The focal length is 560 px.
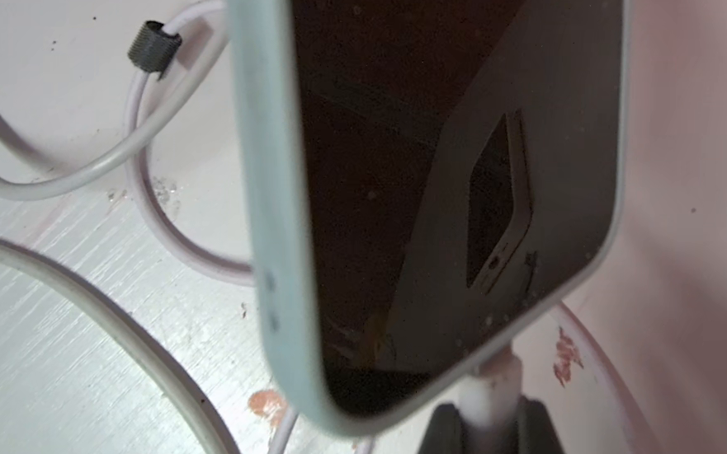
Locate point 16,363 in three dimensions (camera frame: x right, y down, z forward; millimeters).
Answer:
(-102, 36, 208)

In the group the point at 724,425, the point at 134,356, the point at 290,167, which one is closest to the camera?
the point at 290,167

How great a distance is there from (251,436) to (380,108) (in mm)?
148

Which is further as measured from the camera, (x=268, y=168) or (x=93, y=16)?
(x=93, y=16)

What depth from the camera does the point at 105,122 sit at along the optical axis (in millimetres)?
210

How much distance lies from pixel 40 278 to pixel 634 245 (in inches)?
7.42

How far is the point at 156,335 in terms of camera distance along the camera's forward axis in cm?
20.0

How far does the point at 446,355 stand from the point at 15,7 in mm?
215

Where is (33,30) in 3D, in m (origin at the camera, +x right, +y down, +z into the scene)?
(-0.114, -0.068, 0.218)

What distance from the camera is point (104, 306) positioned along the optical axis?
202 mm

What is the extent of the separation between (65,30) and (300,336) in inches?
7.66

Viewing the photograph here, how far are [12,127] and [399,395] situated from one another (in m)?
0.193

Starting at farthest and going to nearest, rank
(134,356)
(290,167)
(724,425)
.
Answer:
(134,356) > (724,425) > (290,167)

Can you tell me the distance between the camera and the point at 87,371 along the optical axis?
20.3cm

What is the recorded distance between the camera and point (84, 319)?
20.5 centimetres

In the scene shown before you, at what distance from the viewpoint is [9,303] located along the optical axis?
21.0 centimetres

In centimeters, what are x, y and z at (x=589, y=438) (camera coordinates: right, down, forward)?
(6.9, 5.9, 16.9)

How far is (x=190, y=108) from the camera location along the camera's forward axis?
204mm

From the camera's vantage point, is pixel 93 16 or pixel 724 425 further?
pixel 93 16

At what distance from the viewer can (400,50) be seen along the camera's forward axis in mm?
64

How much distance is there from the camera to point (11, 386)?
208 mm

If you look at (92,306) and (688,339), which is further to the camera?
(92,306)

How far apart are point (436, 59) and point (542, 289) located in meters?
0.043
